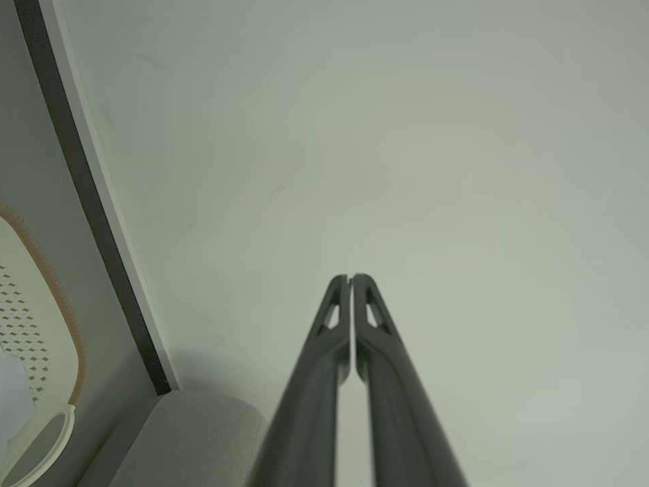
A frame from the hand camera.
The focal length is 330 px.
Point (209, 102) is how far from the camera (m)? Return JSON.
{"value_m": 0.555}
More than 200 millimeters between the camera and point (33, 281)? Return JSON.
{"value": true}
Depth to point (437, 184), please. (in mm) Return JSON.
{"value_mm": 587}
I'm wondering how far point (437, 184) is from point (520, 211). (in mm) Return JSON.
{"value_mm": 170}
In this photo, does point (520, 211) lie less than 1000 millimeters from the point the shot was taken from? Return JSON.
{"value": true}
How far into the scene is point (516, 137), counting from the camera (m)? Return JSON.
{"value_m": 0.541}
